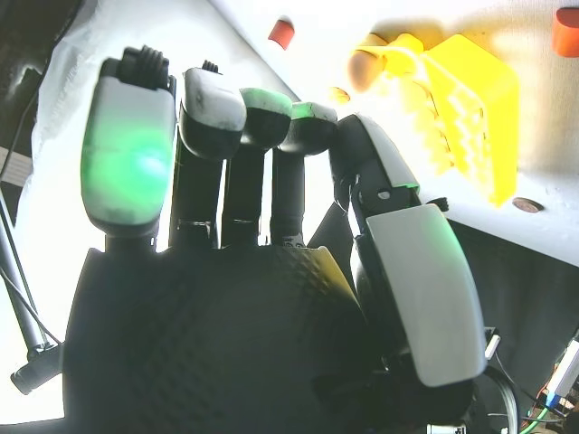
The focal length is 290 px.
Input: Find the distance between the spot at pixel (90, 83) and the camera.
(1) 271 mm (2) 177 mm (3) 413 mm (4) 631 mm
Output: 3
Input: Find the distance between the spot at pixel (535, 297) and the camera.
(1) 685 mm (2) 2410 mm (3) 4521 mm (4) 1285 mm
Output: 1
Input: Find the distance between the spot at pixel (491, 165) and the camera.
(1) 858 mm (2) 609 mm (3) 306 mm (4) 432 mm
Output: 3
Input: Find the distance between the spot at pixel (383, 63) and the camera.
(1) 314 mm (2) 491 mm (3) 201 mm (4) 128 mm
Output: 1
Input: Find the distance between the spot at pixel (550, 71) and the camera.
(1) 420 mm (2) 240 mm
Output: 2
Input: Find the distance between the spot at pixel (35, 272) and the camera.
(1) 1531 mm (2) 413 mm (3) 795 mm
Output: 2
